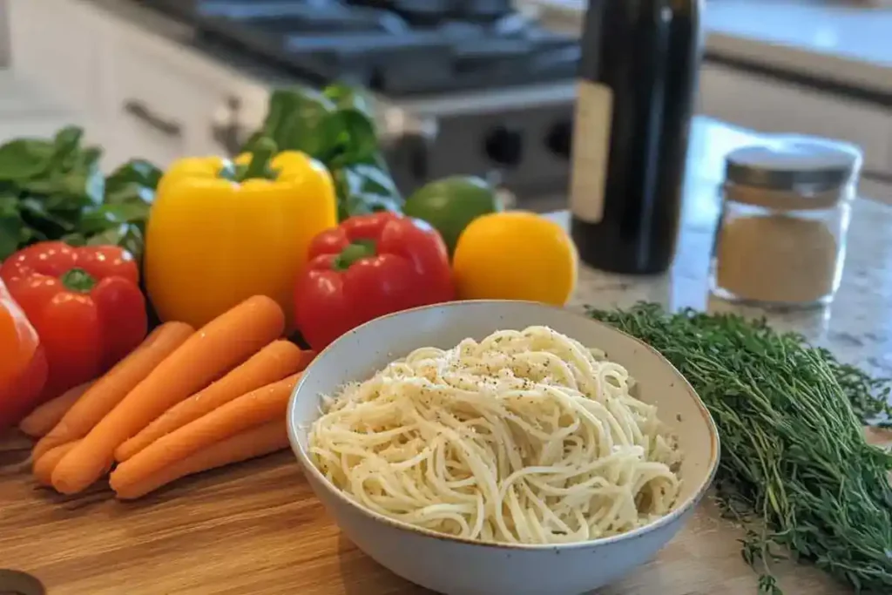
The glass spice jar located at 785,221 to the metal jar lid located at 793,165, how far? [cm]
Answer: ~3.5 cm
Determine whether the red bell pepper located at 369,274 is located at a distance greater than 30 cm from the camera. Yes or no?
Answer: Yes.
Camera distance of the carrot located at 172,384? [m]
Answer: 0.637 m from the camera.
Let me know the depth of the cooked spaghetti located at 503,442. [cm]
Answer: It's about 56.2 cm away.
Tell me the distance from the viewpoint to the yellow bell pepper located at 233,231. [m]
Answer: The yellow bell pepper located at 233,231 sits about 0.700 m away.
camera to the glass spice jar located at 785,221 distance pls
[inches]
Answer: 30.1 in.
